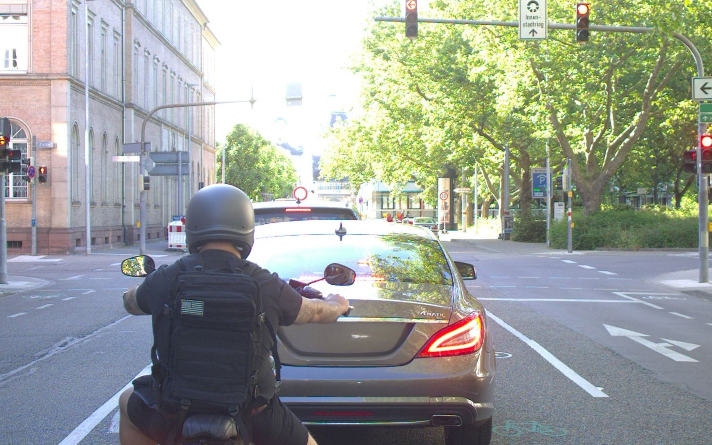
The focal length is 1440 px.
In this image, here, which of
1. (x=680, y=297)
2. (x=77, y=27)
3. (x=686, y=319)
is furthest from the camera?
(x=77, y=27)

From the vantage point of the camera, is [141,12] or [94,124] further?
[141,12]

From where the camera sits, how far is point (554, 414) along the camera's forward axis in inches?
429

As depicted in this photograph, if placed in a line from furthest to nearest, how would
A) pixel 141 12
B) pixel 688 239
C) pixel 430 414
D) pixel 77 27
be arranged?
pixel 141 12 > pixel 688 239 > pixel 77 27 > pixel 430 414

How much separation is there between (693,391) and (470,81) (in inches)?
2281

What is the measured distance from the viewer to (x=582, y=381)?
12.9m

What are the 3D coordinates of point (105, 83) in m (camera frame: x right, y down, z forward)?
(-9.37, -5.16, 53.85)

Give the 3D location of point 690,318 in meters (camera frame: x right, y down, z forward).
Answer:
(4.94, 1.40, 21.23)

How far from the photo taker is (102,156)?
48.7m

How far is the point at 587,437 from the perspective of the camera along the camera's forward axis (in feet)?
32.0

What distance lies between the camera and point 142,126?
199 feet

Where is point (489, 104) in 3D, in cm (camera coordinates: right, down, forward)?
(646, -570, 6981)

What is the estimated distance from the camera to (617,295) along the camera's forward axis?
26340 millimetres

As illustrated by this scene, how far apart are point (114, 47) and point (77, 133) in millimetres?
7793

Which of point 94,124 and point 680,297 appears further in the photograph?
point 94,124

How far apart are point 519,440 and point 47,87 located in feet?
134

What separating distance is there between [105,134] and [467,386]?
154 ft

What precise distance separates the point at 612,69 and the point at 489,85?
19.3 meters

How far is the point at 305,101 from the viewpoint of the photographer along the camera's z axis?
5195cm

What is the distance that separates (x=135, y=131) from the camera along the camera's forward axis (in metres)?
60.3

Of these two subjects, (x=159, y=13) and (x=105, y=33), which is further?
(x=159, y=13)

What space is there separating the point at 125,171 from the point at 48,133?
30.9 ft

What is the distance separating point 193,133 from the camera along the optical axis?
78532 millimetres
